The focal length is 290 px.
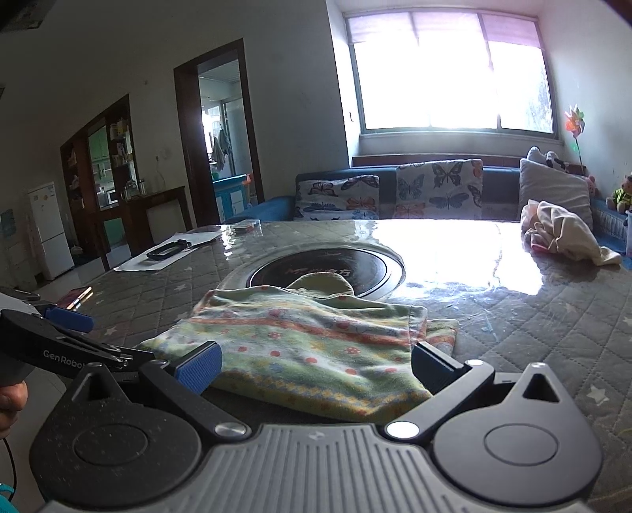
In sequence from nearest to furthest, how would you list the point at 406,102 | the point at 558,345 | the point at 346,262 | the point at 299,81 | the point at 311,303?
the point at 558,345, the point at 311,303, the point at 346,262, the point at 299,81, the point at 406,102

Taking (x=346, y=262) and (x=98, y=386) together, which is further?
(x=346, y=262)

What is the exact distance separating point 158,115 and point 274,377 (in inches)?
130.20

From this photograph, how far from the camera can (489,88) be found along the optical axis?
6.700 feet

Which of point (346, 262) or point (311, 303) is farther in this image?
point (346, 262)

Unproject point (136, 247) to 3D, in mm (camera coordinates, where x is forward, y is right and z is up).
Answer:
(3025, -2151, 310)

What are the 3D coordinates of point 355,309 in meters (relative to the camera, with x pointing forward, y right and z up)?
(0.325, 0.044, -0.040)

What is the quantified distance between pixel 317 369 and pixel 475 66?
3132 mm

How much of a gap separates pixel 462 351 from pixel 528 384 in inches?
8.39

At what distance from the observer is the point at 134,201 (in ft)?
8.089

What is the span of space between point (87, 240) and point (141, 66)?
2.741 metres

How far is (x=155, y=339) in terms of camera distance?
29.6 cm

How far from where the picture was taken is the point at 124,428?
1.90 inches

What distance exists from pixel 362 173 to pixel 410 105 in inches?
45.55

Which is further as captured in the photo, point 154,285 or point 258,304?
point 154,285

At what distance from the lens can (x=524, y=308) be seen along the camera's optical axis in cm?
29.4

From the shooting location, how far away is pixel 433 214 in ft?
5.806

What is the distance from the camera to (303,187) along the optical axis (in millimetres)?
2110

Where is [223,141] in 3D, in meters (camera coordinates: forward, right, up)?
(4.034, -1.423, 2.037)

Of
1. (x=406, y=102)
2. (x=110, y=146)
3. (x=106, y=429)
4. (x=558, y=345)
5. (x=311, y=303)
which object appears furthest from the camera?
(x=110, y=146)

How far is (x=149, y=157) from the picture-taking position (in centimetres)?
271.1

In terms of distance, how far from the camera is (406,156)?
216.7 cm

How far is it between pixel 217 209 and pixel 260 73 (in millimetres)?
1512
